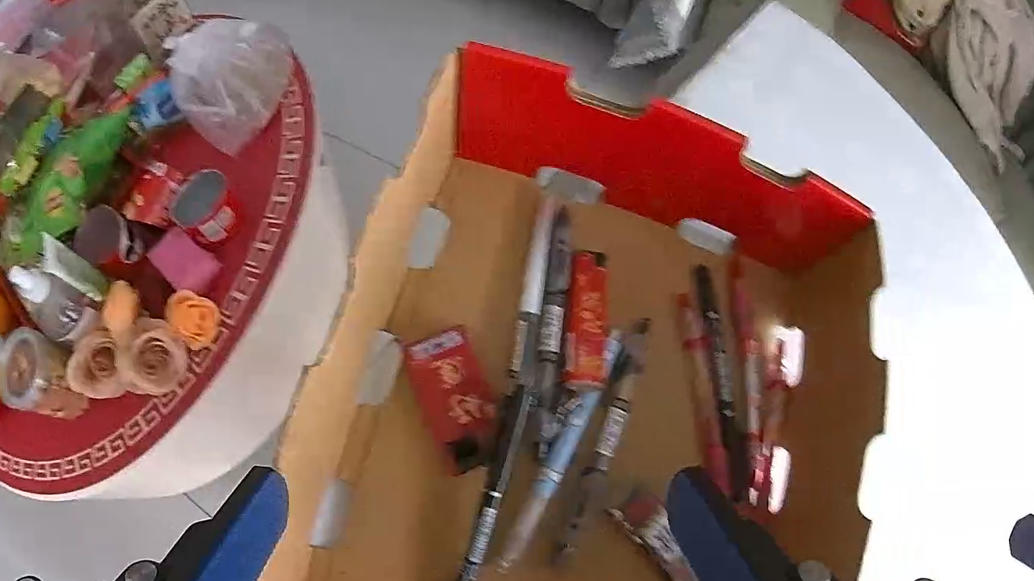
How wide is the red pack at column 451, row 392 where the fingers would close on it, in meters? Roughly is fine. 0.03 meters
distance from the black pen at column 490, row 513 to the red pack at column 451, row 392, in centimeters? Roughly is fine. 6 centimeters
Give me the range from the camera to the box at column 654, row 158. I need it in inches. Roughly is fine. 9 inches
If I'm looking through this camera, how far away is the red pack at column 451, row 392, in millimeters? 228 millimeters
